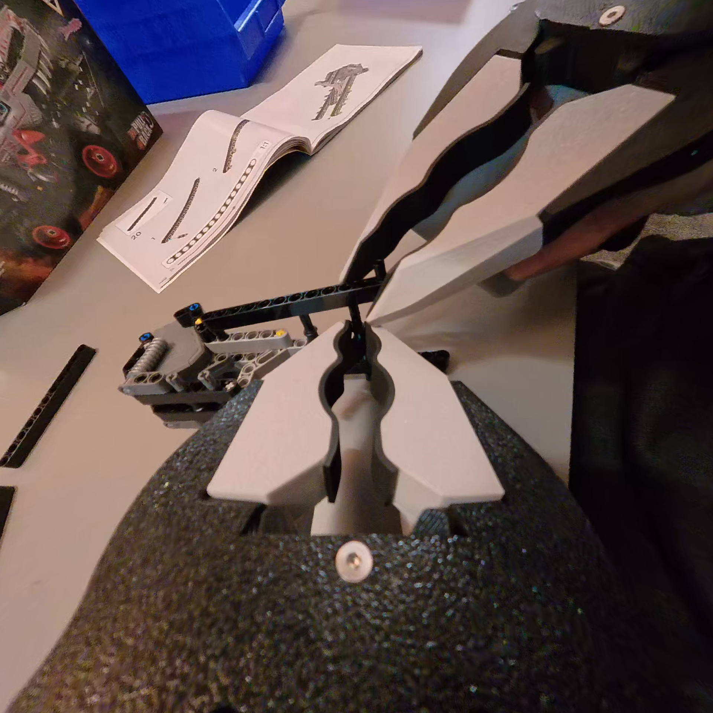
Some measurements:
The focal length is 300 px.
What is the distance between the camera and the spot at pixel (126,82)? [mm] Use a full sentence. In camera coordinates, the spot at pixel (126,82) has a depth of 323 mm.
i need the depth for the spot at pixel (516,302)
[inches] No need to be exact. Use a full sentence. The distance from the camera to the spot at pixel (516,302) is 7 in.
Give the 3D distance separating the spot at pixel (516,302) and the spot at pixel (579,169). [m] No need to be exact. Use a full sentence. The actual distance between the spot at pixel (516,302) and the spot at pixel (579,169) is close to 0.10 m.
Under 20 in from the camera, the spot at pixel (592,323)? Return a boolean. true
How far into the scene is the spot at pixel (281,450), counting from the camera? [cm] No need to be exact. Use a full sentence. Seen from the camera, the spot at pixel (281,450) lies at a depth of 7 cm.
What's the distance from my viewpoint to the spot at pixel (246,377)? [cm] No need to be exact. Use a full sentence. The spot at pixel (246,377) sits 14 cm from the camera.
